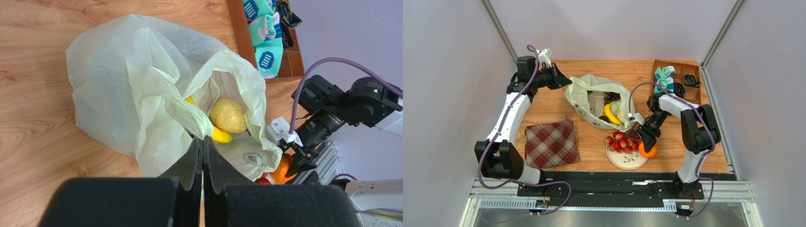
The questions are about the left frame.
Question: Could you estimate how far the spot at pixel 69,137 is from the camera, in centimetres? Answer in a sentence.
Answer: The z-distance from the camera to the spot at pixel 69,137 is 32 centimetres.

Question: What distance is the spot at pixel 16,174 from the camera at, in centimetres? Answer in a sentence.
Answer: The spot at pixel 16,174 has a depth from the camera of 28 centimetres.

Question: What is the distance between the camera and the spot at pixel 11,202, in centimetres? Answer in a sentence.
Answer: Measured from the camera, the spot at pixel 11,202 is 27 centimetres away.

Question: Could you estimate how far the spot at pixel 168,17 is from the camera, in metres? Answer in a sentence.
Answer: The camera is separated from the spot at pixel 168,17 by 0.46 metres.

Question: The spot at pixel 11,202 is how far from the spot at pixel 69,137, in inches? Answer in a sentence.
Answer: The Euclidean distance from the spot at pixel 69,137 to the spot at pixel 11,202 measures 4 inches.

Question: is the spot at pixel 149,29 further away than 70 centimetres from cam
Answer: Nope.

